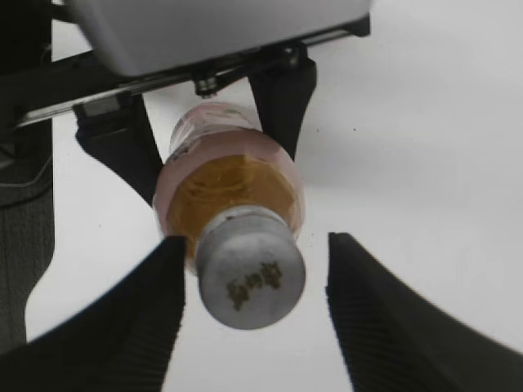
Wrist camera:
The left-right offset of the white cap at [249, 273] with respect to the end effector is 3 mm left.
